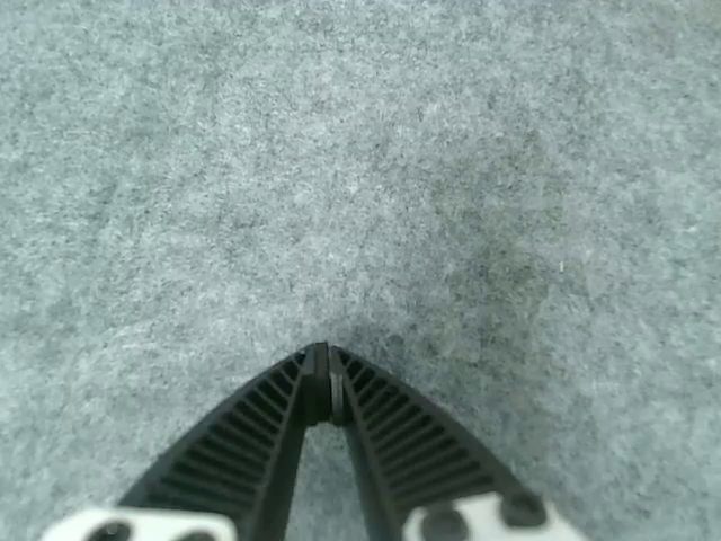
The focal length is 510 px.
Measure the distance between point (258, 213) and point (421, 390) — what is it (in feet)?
0.250

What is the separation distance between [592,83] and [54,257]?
0.642 ft

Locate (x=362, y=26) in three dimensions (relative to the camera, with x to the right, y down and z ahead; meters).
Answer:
(0.001, -0.090, 0.188)

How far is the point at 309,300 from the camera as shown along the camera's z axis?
15.9 cm

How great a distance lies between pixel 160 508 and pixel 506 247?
131 mm

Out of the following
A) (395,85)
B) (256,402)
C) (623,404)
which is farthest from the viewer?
(395,85)

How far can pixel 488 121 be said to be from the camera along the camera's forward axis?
18.3 cm

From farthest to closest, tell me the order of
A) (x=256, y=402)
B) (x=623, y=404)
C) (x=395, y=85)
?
(x=395, y=85) > (x=623, y=404) > (x=256, y=402)

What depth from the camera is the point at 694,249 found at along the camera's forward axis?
0.587 feet

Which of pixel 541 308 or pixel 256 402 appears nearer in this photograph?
pixel 256 402

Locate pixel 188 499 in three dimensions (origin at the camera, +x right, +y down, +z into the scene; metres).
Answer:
(-0.026, 0.035, 0.078)

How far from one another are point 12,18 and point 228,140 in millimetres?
87

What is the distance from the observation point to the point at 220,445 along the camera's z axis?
0.295 ft

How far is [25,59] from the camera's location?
0.556 ft

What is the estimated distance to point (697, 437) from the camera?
16.2 centimetres

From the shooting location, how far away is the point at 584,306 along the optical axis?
0.553 ft

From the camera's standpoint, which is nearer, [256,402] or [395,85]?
[256,402]

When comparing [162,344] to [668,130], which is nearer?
[162,344]

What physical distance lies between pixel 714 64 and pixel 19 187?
25.8 cm

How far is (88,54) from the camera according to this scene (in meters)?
0.172

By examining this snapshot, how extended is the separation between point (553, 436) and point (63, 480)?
0.462 feet

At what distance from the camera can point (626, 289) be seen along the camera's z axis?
0.564 ft

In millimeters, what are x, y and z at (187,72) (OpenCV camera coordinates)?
(-59, -68, 174)
